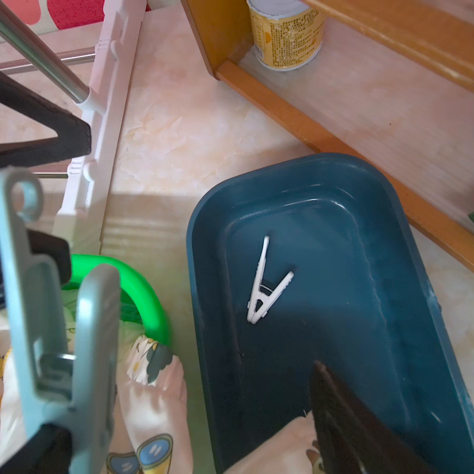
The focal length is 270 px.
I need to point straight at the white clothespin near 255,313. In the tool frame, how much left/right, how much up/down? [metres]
right 0.044, down 0.095
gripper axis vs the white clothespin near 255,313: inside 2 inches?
No.
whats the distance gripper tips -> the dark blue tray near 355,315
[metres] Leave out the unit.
0.195
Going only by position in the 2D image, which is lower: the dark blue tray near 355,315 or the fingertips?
The fingertips.
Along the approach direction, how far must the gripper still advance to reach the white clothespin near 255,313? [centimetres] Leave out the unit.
13.3
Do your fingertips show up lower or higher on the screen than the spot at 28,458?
Higher.
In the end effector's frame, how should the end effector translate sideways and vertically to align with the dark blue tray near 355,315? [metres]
right 0.130, down 0.083
